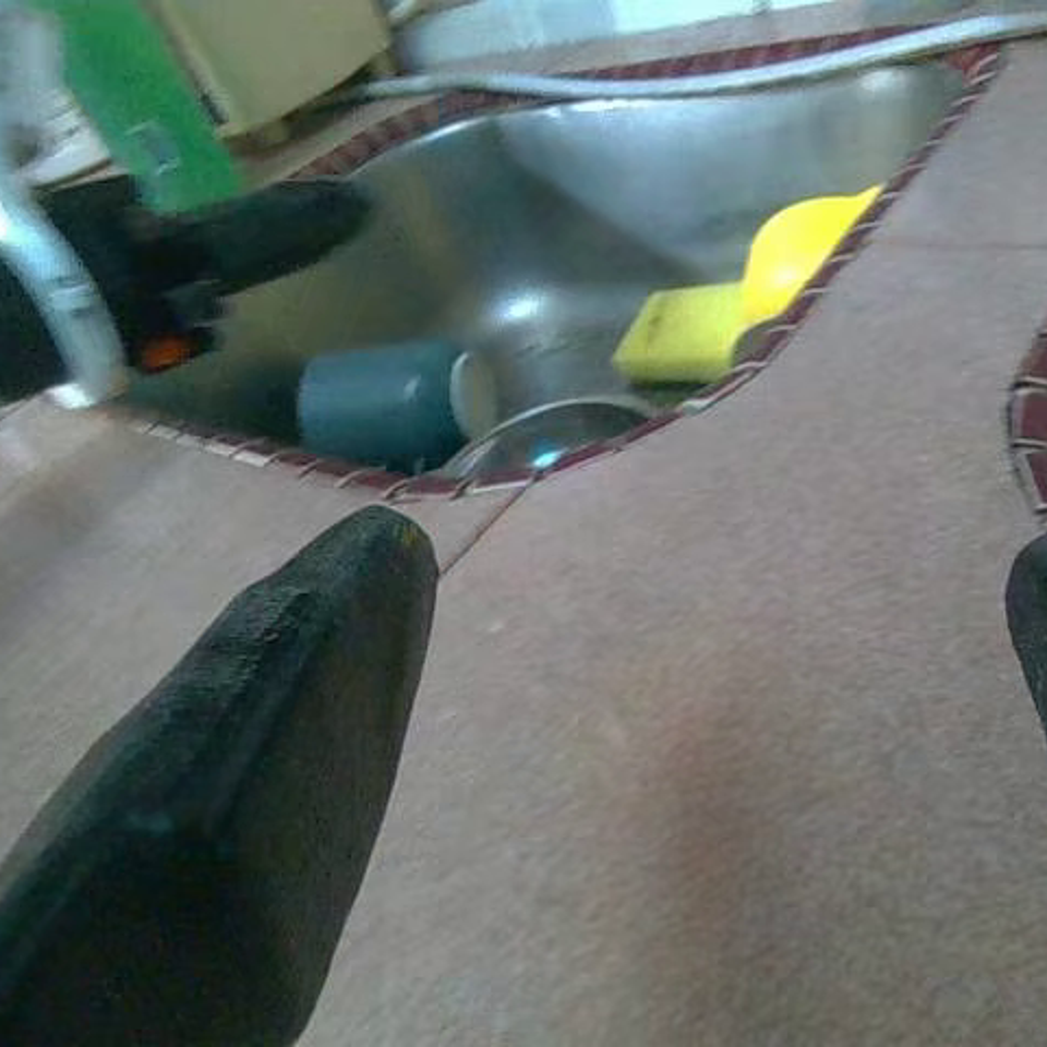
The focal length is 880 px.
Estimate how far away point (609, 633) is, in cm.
17.0
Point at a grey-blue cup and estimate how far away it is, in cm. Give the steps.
Pixel: (389, 402)
Edges: (297, 406), (459, 406)
Size in the image = 459 − 297 = 162 px
Real size ≈ 9.1 cm
Depth = focal length × real size / size in the image = 880 × 9.1 / 162 = 49.4 cm
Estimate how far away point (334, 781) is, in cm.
7.3
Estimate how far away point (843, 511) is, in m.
0.176
